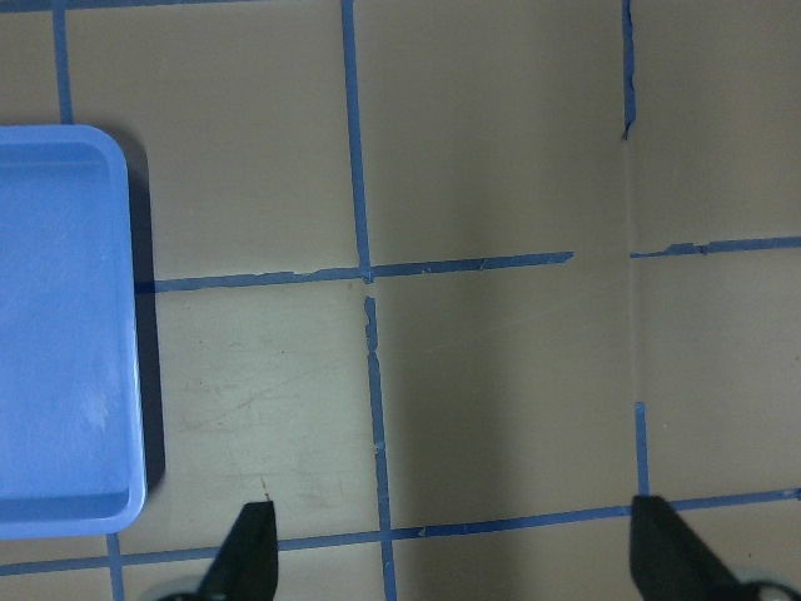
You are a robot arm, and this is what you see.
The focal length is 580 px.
vertical offset of the blue tray at (63, 313) from the tool axis in the gripper's own frame? No need to be exact.
up: 13 mm
